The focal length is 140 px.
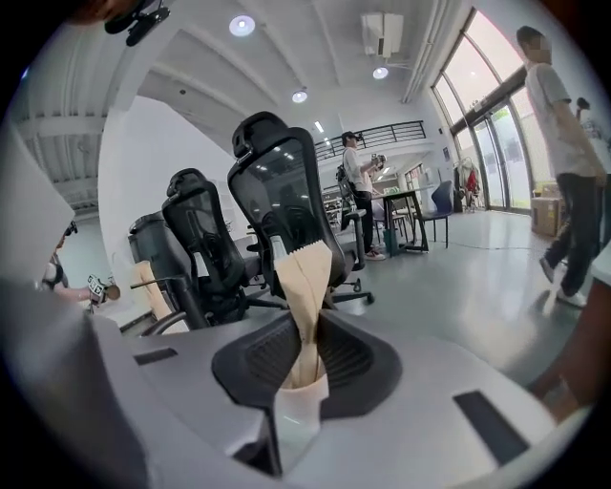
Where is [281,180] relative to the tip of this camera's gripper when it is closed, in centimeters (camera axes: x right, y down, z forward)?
(-10.6, -29.8, 43.6)

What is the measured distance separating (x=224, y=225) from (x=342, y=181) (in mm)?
1535

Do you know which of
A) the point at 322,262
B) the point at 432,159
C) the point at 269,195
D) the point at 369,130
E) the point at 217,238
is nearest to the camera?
the point at 322,262

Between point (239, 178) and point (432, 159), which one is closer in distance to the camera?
point (239, 178)

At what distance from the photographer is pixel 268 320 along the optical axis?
8.0 centimetres

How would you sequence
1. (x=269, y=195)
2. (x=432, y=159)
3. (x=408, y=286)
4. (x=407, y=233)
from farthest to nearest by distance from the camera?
(x=432, y=159)
(x=407, y=233)
(x=408, y=286)
(x=269, y=195)

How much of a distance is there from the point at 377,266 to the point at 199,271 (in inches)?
64.29

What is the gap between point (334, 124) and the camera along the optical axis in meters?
4.574

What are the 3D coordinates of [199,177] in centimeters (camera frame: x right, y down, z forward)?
(-64.1, -37.3, 67.5)

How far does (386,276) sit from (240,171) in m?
1.401

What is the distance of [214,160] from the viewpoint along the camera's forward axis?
266.5cm

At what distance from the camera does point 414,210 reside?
1.647 m

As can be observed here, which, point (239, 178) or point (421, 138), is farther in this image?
point (421, 138)

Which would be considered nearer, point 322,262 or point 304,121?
point 322,262

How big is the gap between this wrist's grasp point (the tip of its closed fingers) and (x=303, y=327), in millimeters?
15

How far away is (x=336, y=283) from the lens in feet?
1.955

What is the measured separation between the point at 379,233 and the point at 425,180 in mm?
3777

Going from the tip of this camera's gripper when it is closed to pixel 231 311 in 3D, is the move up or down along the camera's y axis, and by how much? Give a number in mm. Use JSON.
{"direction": "down", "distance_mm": 539}

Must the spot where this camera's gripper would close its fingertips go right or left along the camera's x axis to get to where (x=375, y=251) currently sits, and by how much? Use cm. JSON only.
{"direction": "right", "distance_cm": 84.8}

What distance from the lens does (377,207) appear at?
82.19 inches

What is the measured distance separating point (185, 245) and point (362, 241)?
3.622 feet

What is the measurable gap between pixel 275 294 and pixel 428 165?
6016 mm

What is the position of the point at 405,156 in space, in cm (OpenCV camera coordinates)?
(346.4, -308.9, 420.2)

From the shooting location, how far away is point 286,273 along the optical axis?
97 mm

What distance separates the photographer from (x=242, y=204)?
71.2cm

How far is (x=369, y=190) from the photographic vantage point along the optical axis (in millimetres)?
1610

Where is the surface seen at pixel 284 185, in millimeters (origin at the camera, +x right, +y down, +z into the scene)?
(-102, -224, 553)
